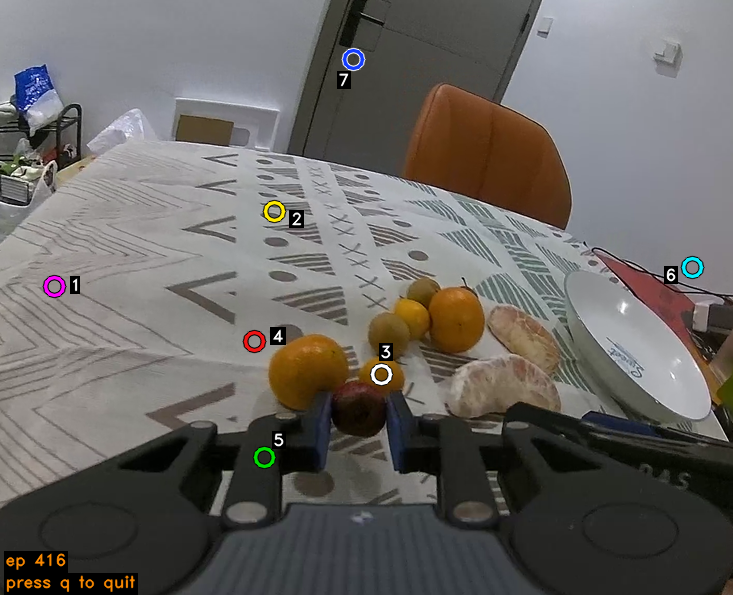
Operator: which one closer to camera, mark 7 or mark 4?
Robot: mark 4
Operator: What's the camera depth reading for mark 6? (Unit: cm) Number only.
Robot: 74
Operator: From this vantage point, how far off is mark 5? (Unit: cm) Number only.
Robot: 8
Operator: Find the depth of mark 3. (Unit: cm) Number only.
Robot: 20
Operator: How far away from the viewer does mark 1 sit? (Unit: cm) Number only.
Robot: 18
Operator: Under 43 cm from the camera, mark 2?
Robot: yes
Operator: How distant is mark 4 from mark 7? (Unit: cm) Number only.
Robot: 158
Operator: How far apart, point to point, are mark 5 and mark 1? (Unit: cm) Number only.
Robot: 20
